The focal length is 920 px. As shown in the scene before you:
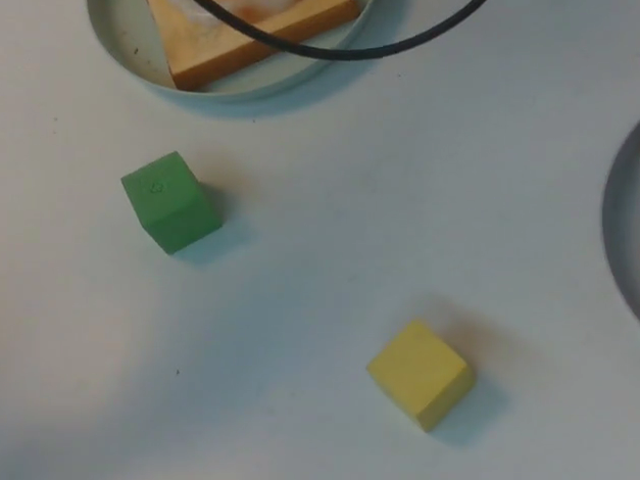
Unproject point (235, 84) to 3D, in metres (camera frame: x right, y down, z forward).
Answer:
(-0.049, -0.092, 0.559)

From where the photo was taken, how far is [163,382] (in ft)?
1.620

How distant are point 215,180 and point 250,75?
69 millimetres

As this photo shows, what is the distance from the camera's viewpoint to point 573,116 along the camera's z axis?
19.78 inches

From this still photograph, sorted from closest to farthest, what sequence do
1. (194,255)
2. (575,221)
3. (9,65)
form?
1. (575,221)
2. (194,255)
3. (9,65)

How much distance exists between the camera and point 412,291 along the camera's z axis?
480mm

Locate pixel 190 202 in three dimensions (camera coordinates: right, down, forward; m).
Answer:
(-0.067, -0.019, 0.495)

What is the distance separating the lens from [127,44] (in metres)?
0.589

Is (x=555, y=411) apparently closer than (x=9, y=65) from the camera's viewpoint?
Yes

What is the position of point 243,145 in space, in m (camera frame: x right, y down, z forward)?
(-0.044, -0.055, 0.547)

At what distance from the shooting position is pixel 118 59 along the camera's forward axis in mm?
571

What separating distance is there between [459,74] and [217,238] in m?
0.167

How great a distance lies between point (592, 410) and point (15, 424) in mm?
300

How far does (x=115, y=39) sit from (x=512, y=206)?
0.269 m

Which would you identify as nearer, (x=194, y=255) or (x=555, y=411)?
(x=555, y=411)

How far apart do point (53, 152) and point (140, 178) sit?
9.7 centimetres

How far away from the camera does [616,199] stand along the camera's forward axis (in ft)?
1.521

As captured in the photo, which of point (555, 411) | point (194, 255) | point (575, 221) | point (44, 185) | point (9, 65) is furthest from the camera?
point (9, 65)

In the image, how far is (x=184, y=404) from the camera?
0.485 m

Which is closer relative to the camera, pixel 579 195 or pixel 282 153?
pixel 579 195

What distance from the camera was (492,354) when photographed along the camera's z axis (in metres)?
0.455

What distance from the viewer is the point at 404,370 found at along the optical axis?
0.425 metres

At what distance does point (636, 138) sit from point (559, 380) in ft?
0.431
